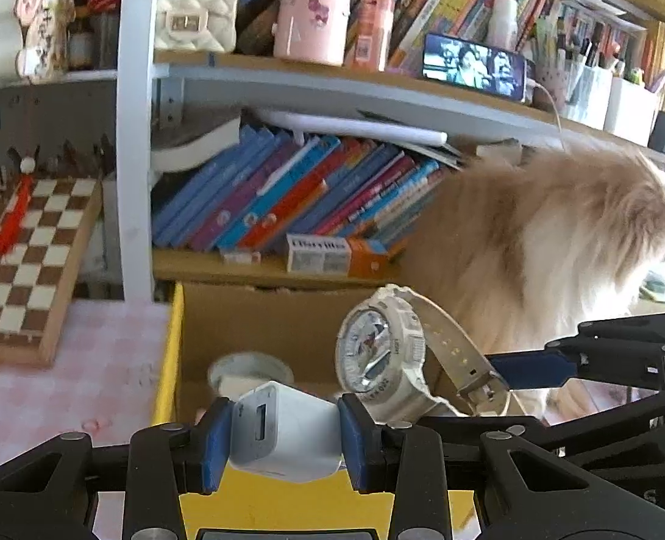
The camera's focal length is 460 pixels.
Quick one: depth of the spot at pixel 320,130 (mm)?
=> Approx. 500 mm.
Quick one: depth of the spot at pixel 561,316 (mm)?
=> Approx. 380 mm.
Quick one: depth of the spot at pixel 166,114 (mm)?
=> Approx. 729 mm.
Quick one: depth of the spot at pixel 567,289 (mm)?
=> Approx. 370 mm.
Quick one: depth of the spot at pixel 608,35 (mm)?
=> Approx. 518 mm.
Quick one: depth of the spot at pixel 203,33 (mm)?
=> Approx. 469 mm.
